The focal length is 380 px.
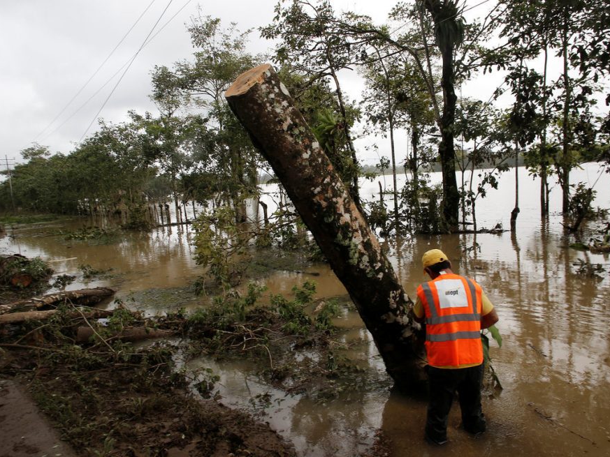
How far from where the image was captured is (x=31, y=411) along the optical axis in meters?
3.06

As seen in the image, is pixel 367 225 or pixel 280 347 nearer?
pixel 367 225

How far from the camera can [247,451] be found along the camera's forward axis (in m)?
2.87

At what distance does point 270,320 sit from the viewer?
5.95m

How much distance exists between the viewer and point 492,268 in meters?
9.01

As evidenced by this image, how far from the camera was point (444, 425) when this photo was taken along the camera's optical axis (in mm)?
3052

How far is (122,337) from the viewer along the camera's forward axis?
17.0ft

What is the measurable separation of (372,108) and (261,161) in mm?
5368

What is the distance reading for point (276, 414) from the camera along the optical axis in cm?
369

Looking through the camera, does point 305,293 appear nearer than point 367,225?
No

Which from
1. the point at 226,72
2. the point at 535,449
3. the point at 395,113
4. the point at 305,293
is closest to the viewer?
the point at 535,449

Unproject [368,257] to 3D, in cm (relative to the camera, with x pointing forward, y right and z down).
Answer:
(326, 55, 25)

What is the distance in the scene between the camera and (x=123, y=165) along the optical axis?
2145 cm

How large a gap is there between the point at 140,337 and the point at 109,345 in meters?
0.81

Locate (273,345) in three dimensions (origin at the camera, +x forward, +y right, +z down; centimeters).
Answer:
(527, -44, 165)

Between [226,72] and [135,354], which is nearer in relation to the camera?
[135,354]

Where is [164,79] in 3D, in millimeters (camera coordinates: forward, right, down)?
(21261, -7993, -8509)

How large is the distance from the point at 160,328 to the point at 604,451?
214 inches

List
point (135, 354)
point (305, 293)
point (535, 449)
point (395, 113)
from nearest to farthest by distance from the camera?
point (535, 449) < point (135, 354) < point (305, 293) < point (395, 113)

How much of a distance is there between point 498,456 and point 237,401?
244 cm

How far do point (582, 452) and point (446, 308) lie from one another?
149 centimetres

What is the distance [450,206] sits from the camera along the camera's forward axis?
13699 millimetres

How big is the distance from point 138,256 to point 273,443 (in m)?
12.3
